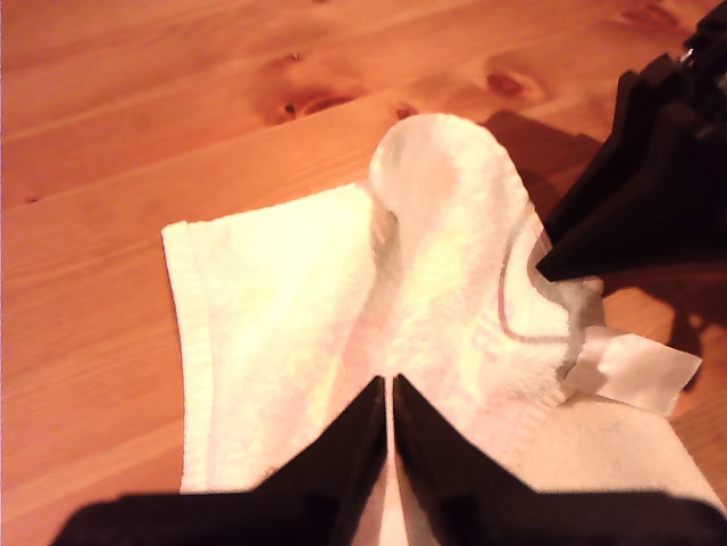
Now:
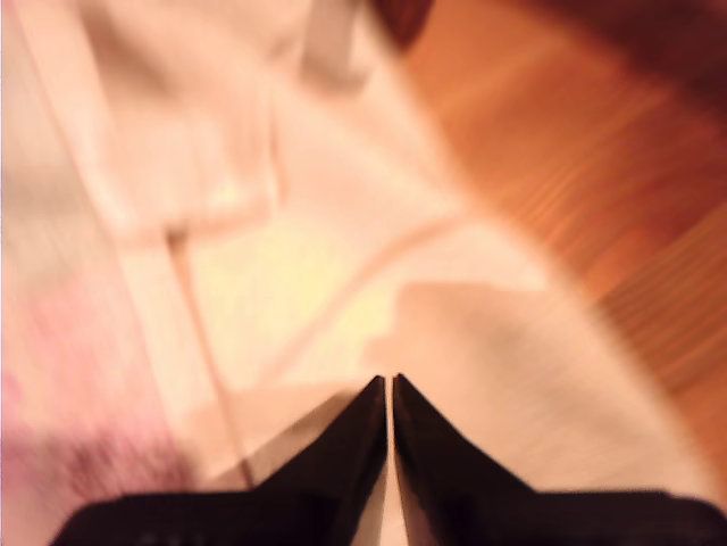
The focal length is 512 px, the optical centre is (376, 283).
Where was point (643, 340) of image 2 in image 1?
[705, 454]
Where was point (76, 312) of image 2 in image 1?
[321, 373]
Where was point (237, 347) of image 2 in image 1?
hidden
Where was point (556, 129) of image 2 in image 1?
[639, 295]
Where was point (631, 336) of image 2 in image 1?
[695, 449]
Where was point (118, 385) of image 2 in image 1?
hidden
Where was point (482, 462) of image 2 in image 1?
on the gripper
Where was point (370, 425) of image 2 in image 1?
on the gripper
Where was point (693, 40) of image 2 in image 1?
out of view
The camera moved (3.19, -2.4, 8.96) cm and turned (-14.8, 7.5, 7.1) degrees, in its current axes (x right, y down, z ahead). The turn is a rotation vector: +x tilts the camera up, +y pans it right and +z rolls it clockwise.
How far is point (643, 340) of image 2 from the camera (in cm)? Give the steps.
Same point in image 1: (705, 454)
Lens distortion: small
With the camera's turn undone = (705, 454) rotated by (14.8, -7.5, -7.1) degrees = (615, 276)
Disparity in y = 276 - 340 = -64 px
Pixels from centre = 276 - 283 = -7 px
Depth = (focal length · move down - pixels from centre · move ahead) / disparity = (512 · (-2.4) - (-7) · 8.96) / (-64) = (-1228.8 - (-62.72)) / (-64) = -1166.08 / (-64) = 18.2 cm
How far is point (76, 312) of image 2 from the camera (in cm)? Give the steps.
Same point in image 1: (321, 373)
Lens distortion: small
With the camera's turn undone = (321, 373) rotated by (14.8, -7.5, -7.1) degrees = (256, 251)
Disparity in x = 256 - 76 = 180 px
Pixels from centre = 256 - 376 = -120 px
Depth = (focal length · move right - pixels from centre · move ahead) / disparity = (512 · 3.19 - (-120) · 8.96) / 180 = (1633.28 - (-1075.2)) / 180 = 2708.48 / 180 = 15.0 cm
